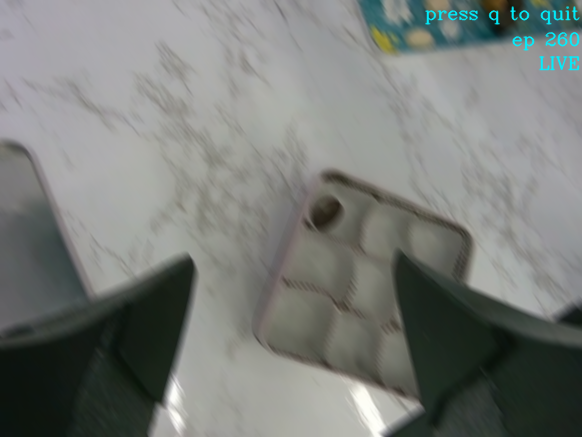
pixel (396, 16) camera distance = 478 millimeters
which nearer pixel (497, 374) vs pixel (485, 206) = Pixel (497, 374)
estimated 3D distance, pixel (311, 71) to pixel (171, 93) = 167 millimeters
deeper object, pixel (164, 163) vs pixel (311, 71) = Pixel (311, 71)
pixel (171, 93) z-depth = 387 millimeters
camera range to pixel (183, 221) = 361 millimeters
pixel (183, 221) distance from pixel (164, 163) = 64 millimeters
